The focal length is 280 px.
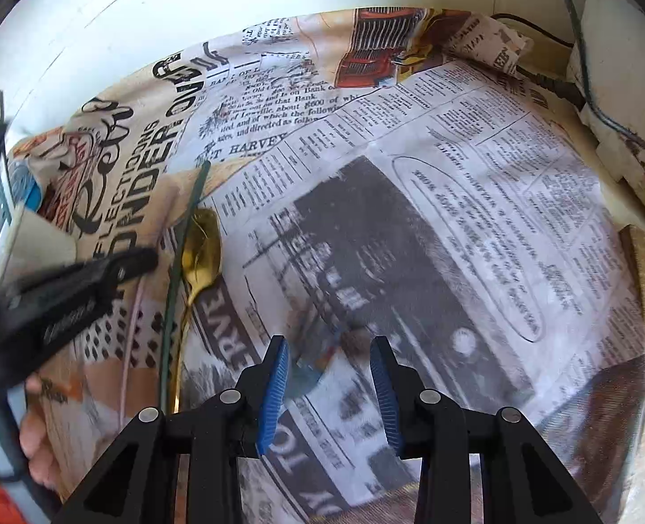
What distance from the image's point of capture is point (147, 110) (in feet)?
0.876

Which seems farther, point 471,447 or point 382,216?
point 382,216

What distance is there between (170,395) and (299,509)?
9.9 cm

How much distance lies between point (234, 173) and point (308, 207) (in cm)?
6.8

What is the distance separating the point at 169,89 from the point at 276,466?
0.388m

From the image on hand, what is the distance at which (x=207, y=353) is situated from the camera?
0.455ft

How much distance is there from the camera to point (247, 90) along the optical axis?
0.224 metres

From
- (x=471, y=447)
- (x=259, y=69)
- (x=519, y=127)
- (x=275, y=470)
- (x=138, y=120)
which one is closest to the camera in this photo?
(x=471, y=447)

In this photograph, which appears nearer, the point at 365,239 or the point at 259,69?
the point at 365,239

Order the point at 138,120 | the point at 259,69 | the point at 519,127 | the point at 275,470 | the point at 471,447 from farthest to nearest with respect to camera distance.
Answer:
the point at 138,120 → the point at 259,69 → the point at 519,127 → the point at 275,470 → the point at 471,447

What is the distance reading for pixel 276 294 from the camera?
0.465ft

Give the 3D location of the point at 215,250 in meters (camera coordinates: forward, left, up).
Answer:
(0.151, 0.062, 0.007)

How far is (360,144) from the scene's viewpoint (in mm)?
168

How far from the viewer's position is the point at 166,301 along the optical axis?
6.17 inches

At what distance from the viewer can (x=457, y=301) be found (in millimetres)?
123

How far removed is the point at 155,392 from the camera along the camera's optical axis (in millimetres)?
136

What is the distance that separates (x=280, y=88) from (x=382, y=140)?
0.120 metres

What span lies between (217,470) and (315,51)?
325 millimetres

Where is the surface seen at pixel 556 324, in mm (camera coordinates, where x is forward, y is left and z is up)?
(105, -125, -32)

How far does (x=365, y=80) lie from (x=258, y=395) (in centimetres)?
23.6

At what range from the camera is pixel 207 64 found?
22.6 centimetres

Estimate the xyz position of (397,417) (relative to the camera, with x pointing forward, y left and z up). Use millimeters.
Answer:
(69, -22, -45)
